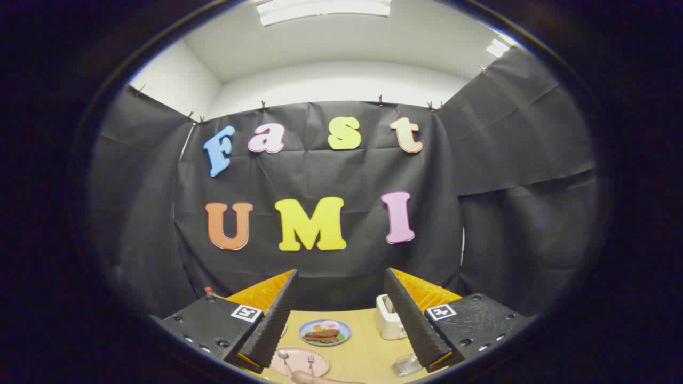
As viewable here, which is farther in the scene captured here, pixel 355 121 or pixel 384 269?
pixel 355 121

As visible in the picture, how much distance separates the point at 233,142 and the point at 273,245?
83.6 cm

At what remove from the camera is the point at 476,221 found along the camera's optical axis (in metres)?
0.728

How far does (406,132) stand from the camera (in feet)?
3.376

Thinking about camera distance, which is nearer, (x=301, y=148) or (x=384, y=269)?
(x=384, y=269)

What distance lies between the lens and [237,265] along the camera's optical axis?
74.3cm

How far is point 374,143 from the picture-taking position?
3.313ft

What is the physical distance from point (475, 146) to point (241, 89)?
211.1 centimetres

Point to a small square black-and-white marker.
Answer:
[246, 313]

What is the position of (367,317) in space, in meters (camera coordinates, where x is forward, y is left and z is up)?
(0.598, -0.098, -0.649)

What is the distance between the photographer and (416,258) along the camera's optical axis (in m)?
0.845

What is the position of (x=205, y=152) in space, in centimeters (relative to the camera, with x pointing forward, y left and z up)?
(90.1, 104.1, 36.8)

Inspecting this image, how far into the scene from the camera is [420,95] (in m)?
1.160

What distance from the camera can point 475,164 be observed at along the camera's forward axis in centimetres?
73.5

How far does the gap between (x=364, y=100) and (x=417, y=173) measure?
2.581 ft

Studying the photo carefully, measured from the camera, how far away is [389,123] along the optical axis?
3.482 feet

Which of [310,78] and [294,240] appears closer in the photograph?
[294,240]

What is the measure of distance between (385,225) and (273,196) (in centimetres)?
62.6
